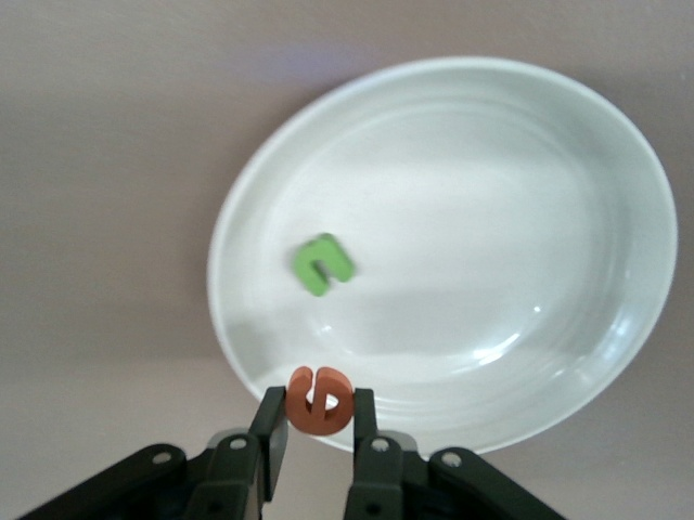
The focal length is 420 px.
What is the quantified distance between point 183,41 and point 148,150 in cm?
4.6

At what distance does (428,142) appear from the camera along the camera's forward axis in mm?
170

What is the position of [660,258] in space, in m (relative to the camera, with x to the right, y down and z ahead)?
(0.132, -0.001, 0.177)

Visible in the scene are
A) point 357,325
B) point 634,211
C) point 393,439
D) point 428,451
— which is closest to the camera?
point 393,439

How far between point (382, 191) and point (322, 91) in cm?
4.7

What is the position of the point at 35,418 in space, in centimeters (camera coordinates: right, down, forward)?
(-18.5, 9.2, 24.4)

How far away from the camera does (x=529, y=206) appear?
0.602 feet

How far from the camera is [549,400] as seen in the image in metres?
0.223

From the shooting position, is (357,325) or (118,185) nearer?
(118,185)

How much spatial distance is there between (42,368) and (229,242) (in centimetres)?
14.6

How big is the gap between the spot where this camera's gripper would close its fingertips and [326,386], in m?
0.024

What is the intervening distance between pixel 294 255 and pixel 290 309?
2.9 centimetres

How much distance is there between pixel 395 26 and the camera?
15.6cm

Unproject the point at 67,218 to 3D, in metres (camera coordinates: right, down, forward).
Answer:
(-0.128, -0.020, 0.188)

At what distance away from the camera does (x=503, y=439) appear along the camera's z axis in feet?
0.747

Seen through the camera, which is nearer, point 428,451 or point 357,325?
point 357,325

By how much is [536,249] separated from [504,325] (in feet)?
0.146

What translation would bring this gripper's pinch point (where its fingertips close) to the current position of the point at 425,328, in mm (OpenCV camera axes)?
(50, -25, 52)

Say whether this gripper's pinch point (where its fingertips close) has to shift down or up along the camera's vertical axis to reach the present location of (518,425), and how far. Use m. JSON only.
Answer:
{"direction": "down", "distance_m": 0.030}

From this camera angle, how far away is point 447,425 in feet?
0.776

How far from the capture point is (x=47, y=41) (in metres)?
0.156

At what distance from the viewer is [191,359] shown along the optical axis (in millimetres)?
226

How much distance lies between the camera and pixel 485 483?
100 millimetres

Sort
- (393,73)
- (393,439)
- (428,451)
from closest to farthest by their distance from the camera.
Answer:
(393,439), (393,73), (428,451)

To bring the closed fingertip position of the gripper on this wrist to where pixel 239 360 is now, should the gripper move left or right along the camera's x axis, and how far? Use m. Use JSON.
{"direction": "left", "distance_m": 0.041}

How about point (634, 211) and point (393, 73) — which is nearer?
point (393, 73)

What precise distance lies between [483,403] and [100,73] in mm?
241
